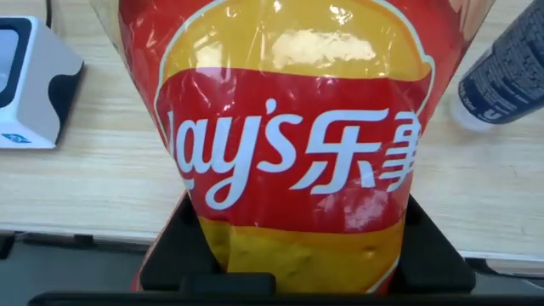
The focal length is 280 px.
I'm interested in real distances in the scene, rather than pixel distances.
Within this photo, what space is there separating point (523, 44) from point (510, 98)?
0.149ft

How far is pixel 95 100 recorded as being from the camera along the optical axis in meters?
0.314

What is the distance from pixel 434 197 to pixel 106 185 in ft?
1.072

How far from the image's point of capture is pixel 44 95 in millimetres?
272

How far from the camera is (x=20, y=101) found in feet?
0.812

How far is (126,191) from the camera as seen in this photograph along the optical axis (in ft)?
0.918

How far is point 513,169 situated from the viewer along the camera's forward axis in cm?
27.8

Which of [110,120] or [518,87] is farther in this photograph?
[110,120]

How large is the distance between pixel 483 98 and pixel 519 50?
50mm

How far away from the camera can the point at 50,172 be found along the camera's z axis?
28.9cm

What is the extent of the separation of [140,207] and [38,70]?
0.533 ft

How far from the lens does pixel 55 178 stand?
0.941 feet

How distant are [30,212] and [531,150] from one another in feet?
1.671

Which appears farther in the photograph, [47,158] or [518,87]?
[47,158]

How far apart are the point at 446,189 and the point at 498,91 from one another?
0.099 m

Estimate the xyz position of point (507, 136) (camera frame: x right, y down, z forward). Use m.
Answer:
(0.248, -0.021, 0.288)

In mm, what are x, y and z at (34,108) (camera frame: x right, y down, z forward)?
(-220, -46, 261)

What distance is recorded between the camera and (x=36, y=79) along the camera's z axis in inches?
10.37

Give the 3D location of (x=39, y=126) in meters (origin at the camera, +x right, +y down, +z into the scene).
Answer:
(-0.220, -0.029, 0.266)

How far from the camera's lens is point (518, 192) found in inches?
10.68

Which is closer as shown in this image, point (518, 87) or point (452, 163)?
point (518, 87)
